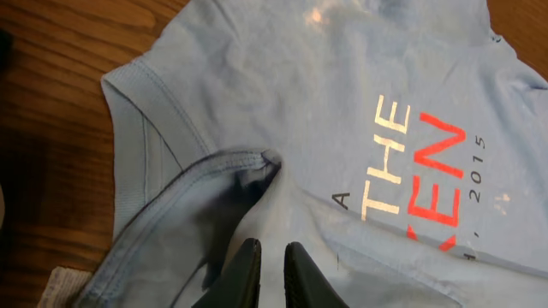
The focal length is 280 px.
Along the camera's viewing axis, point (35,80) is 133 mm out.
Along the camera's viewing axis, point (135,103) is 147 mm out.
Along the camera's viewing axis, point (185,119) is 157 mm out.
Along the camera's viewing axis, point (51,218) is 131 mm out.
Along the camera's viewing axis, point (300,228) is 165 mm out.
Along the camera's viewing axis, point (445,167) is 231 mm out.
